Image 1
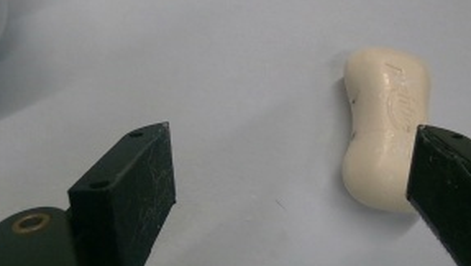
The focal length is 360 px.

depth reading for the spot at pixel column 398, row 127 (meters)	0.167
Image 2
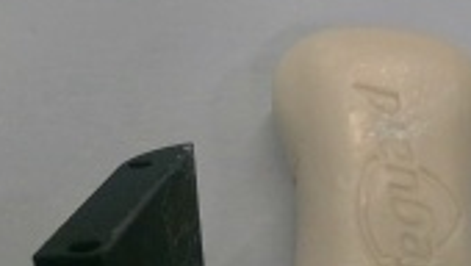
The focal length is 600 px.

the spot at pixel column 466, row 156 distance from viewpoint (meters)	0.124
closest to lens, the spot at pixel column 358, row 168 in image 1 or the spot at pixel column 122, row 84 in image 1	spot at pixel column 358, row 168 in image 1
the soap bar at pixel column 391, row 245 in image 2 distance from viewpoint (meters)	0.114
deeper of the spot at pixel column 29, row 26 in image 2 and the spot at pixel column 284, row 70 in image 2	spot at pixel column 29, row 26 in image 2
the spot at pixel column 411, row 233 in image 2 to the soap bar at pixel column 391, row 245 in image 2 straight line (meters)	0.005
